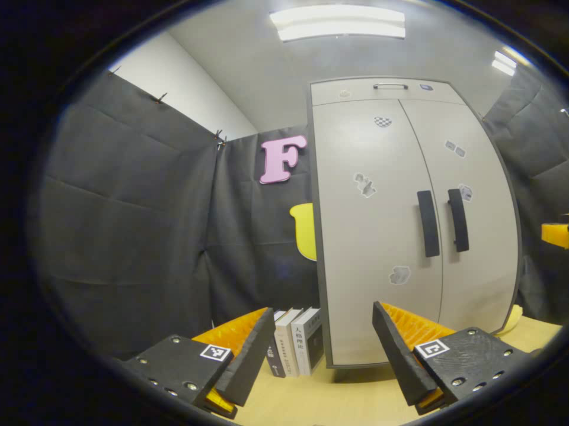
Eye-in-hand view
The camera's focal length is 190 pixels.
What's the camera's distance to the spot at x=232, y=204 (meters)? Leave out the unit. 1.083
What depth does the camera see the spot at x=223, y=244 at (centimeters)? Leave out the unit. 102.5
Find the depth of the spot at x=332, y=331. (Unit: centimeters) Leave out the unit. 34.5
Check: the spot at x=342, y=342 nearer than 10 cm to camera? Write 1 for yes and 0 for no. 0
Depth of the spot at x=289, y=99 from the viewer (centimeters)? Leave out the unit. 192.0
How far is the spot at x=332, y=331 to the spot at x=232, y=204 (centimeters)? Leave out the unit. 91.6
